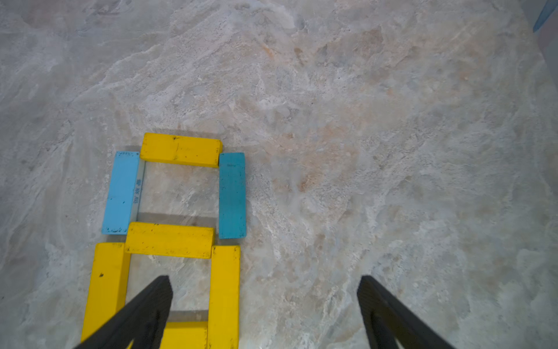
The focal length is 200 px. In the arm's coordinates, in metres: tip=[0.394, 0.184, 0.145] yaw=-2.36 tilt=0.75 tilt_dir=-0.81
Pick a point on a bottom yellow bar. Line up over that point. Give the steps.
Bottom yellow bar: pixel (183, 335)
Where the gripper would land: (265, 257)
Offset right in the image ≈ -0.079 m
Offset up in the image ≈ -0.067 m
Image right, in the arm's axes = (cos(yaw), sin(yaw)) = (cos(-2.36), sin(-2.36)) = (-0.710, -0.704)
Image up, in the arm's axes = (-sin(yaw), cos(yaw)) = (0.704, -0.710)
Move = offset right × image right + offset up × image up = -0.079 × (-0.710, -0.704) + (-0.067) × (0.704, -0.710) = (0.009, 0.103) m
Goal = tip + move = (0.394, 0.184) + (0.009, 0.103) = (0.403, 0.287) m
Length of the move = √(0.009² + 0.103²) = 0.103 m
Lined up before moving (within 0.02 m)? 0.103 ≥ 0.02, so no
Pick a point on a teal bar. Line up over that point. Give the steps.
Teal bar: pixel (231, 195)
Where the gripper would land: (265, 257)
Offset right in the image ≈ -0.038 m
Offset up in the image ≈ 0.062 m
Image right, in the arm's axes = (cos(yaw), sin(yaw)) = (cos(-2.36), sin(-2.36)) = (-0.710, -0.704)
Image up, in the arm's axes = (-sin(yaw), cos(yaw)) = (0.704, -0.710)
Move = offset right × image right + offset up × image up = -0.038 × (-0.710, -0.704) + 0.062 × (0.704, -0.710) = (0.071, -0.017) m
Goal = tip + move = (0.394, 0.184) + (0.071, -0.017) = (0.465, 0.167) m
Length of the move = √(0.071² + (-0.017)²) = 0.073 m
Lined up before moving (within 0.02 m)? 0.073 ≥ 0.02, so no
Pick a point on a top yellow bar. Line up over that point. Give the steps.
Top yellow bar: pixel (180, 150)
Where the gripper would land: (265, 257)
Offset right in the image ≈ -0.100 m
Offset up in the image ≈ 0.111 m
Image right, in the arm's axes = (cos(yaw), sin(yaw)) = (cos(-2.36), sin(-2.36)) = (-0.710, -0.704)
Image up, in the arm's axes = (-sin(yaw), cos(yaw)) = (0.704, -0.710)
Move = offset right × image right + offset up × image up = -0.100 × (-0.710, -0.704) + 0.111 × (0.704, -0.710) = (0.149, -0.008) m
Goal = tip + move = (0.394, 0.184) + (0.149, -0.008) = (0.543, 0.176) m
Length of the move = √(0.149² + (-0.008)²) = 0.149 m
Lined up before moving (within 0.02 m)? 0.149 ≥ 0.02, so no
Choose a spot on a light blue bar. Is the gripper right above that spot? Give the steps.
Light blue bar: pixel (121, 194)
Where the gripper would land: (265, 257)
Offset right in the image ≈ -0.161 m
Offset up in the image ≈ 0.062 m
Image right, in the arm's axes = (cos(yaw), sin(yaw)) = (cos(-2.36), sin(-2.36)) = (-0.710, -0.704)
Image up, in the arm's axes = (-sin(yaw), cos(yaw)) = (0.704, -0.710)
Move = offset right × image right + offset up × image up = -0.161 × (-0.710, -0.704) + 0.062 × (0.704, -0.710) = (0.158, 0.069) m
Goal = tip + move = (0.394, 0.184) + (0.158, 0.069) = (0.552, 0.253) m
Length of the move = √(0.158² + 0.069²) = 0.172 m
Lined up (within 0.02 m)? 0.172 ≥ 0.02, so no
